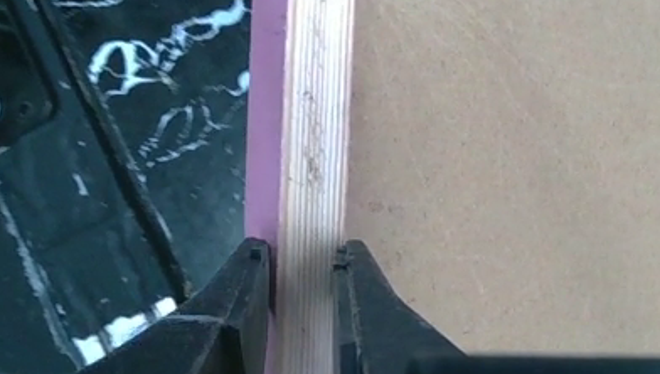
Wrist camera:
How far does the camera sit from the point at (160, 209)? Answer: 37.5 cm.
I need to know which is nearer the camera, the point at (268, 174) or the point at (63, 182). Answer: The point at (268, 174).
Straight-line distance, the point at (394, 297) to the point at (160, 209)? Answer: 28.4 cm.
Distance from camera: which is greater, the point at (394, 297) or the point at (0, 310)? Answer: The point at (0, 310).
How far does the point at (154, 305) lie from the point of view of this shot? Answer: 38.1 cm.
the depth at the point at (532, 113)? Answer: 19.8 cm.
